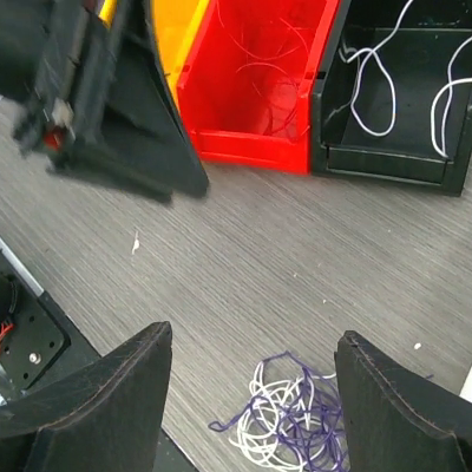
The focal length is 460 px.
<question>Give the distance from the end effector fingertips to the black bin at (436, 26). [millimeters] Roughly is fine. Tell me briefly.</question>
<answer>My estimate: 386 millimeters.</answer>
